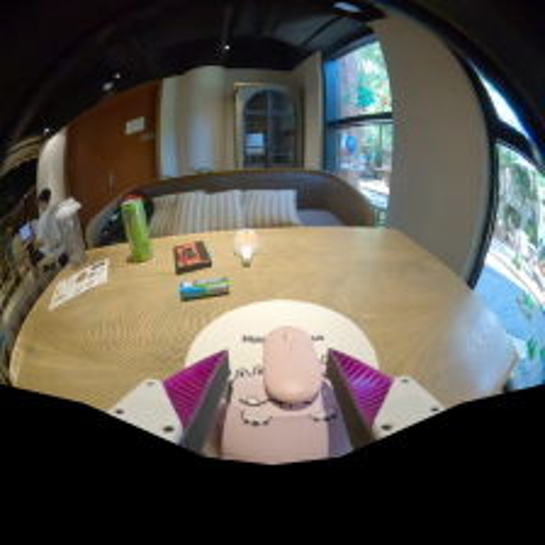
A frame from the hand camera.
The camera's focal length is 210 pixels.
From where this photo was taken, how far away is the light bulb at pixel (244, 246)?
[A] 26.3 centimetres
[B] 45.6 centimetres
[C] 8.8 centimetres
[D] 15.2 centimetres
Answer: B
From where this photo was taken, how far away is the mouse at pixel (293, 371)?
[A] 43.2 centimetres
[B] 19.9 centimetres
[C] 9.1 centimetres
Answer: B
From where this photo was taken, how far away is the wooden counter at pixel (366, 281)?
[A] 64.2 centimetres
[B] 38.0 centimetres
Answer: B
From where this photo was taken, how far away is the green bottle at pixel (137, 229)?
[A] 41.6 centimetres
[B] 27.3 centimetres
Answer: A
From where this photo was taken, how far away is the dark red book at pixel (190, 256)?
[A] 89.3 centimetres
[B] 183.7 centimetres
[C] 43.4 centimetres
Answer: C
